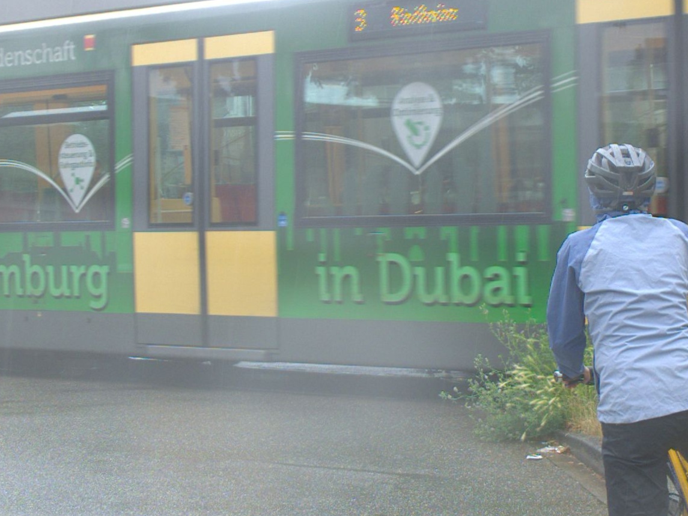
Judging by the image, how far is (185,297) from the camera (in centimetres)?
1595

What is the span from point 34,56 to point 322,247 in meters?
3.59

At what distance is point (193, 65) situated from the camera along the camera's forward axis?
15.8 metres

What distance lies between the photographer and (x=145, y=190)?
1624 cm

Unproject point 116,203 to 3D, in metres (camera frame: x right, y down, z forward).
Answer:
(-1.81, -0.42, 16.32)

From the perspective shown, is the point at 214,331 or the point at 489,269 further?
the point at 214,331

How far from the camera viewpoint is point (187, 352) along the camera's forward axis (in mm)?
15852

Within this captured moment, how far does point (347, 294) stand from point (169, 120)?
2661 millimetres

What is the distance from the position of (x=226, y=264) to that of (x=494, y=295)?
103 inches

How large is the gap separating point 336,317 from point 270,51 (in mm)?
2083

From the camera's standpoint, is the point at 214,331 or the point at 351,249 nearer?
the point at 351,249

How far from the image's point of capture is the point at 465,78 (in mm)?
9953

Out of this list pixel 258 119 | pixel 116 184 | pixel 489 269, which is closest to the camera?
pixel 489 269

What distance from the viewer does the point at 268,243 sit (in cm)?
1533

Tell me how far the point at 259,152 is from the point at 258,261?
802mm

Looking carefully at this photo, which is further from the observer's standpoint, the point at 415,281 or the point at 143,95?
the point at 143,95

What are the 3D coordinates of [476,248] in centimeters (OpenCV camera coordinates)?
(89, -6, 1396)

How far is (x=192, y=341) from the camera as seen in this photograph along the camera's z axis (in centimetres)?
1588

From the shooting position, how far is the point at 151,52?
52.8 feet

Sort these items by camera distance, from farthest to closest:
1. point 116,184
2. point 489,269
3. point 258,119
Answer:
1. point 116,184
2. point 258,119
3. point 489,269

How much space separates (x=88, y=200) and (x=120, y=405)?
2.54 meters

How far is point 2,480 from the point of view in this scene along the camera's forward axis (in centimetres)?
1084

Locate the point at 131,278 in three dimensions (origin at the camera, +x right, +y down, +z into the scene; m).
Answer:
(-1.69, 0.16, 16.34)
